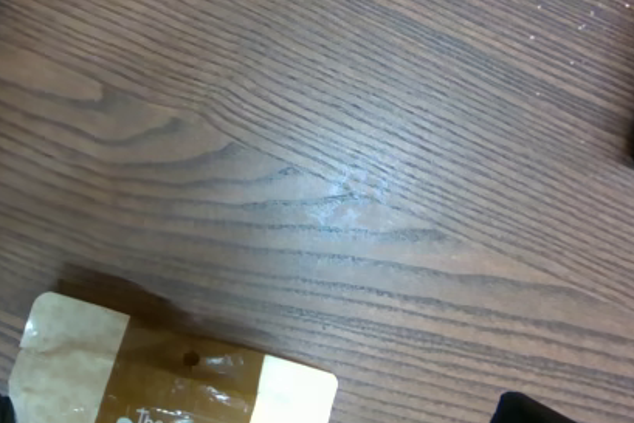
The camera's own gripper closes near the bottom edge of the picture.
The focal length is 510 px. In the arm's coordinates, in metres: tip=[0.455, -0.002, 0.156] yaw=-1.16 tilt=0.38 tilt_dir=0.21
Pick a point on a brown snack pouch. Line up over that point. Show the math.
Brown snack pouch: at (172, 420)
Spot straight below the gripper: (218, 277)
Offset right in the picture ~ -0.021 m
Offset up in the picture ~ -0.061 m
Picture right, in the arm's axes = (cos(yaw), sin(yaw)) = (cos(-1.16), sin(-1.16)) = (0.399, -0.917)
Picture up, in the arm's axes = (-sin(yaw), cos(yaw)) = (0.917, 0.399)
Move = offset right * picture right + offset up * picture up = -0.021 * (0.399, -0.917) + (-0.061) * (0.917, 0.399) = (-0.064, -0.005) m
Goal = tip + move = (0.455, -0.002) + (-0.064, -0.005) = (0.391, -0.007) m
Length of the move = sqrt((-0.064)**2 + (-0.005)**2) = 0.064 m
Lined up before moving (within 0.02 m)? 0.064 >= 0.02, so no
